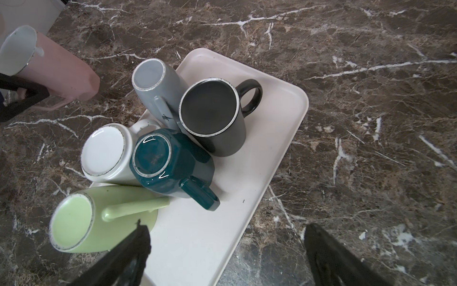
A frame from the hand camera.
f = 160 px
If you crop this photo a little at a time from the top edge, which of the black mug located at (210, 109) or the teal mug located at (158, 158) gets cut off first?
the black mug
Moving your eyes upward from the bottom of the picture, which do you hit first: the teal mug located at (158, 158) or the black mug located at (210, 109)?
the teal mug
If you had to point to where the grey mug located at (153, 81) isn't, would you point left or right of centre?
right
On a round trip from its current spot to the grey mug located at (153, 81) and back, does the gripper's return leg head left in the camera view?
no
